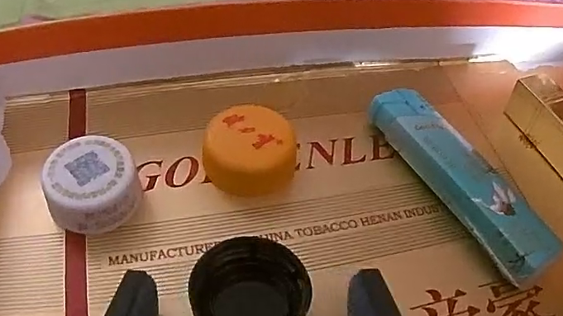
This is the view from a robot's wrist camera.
Operator: In image pixel coordinates, with x growing rightward, does the yellow-orange cap located at (x=250, y=146) have a larger x value than the white cap located at (x=88, y=176)? Return JSON.
Robot: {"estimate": "yes"}
Operator: Looking at a transparency of this image from its reverse side, is the gold box located at (x=561, y=131) to the right or left? Return JSON.
Robot: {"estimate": "left"}
Operator: If a finger tracing straight across the picture must touch the yellow-orange cap located at (x=250, y=146) before the white cap located at (x=88, y=176), does it start from the right or left? Return JSON.
Robot: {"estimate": "right"}
